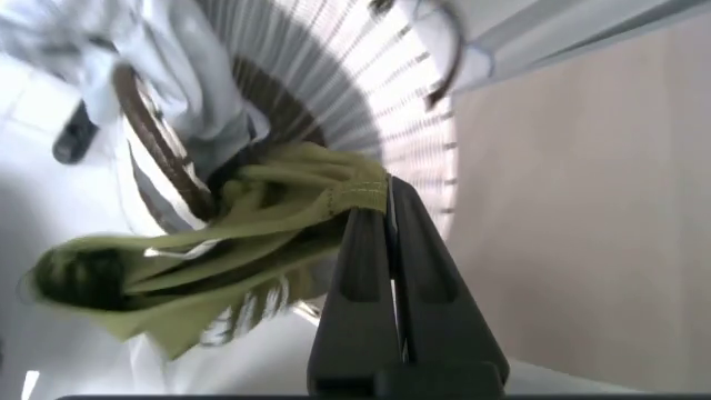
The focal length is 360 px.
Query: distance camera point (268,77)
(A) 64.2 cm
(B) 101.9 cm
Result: (A)
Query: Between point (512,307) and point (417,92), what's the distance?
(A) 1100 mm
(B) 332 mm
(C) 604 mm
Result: (C)
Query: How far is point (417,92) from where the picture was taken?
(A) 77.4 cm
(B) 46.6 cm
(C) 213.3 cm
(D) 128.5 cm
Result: (B)
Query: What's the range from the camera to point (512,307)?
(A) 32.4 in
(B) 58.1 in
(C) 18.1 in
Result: (A)
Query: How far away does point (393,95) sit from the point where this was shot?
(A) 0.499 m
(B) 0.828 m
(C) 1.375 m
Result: (A)
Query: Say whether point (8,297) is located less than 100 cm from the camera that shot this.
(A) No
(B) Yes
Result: (B)
